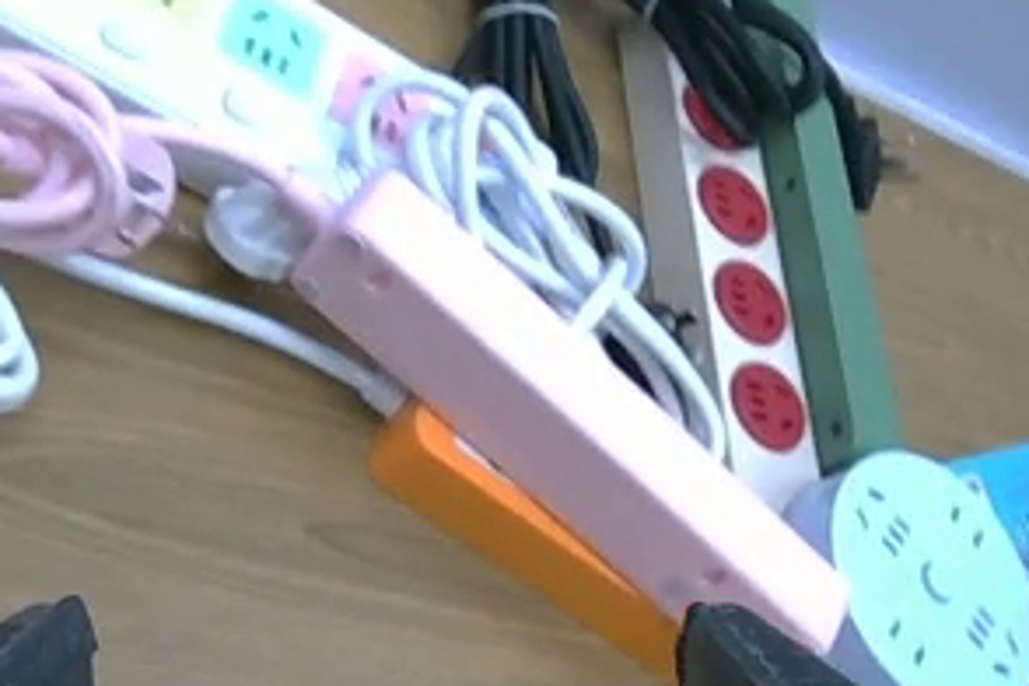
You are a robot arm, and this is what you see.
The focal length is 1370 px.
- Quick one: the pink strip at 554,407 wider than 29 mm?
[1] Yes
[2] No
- 1
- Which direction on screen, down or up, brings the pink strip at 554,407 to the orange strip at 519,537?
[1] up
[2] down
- 2
